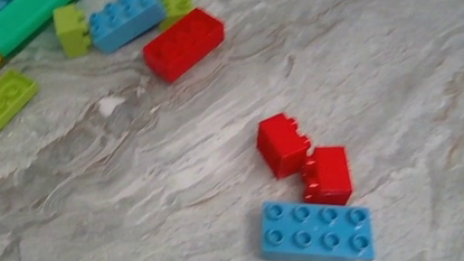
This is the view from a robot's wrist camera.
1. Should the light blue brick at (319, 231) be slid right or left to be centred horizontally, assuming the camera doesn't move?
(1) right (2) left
(2)
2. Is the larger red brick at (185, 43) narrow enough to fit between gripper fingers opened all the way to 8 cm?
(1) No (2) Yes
(2)
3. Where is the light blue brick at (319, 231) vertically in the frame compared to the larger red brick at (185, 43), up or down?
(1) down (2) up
(1)
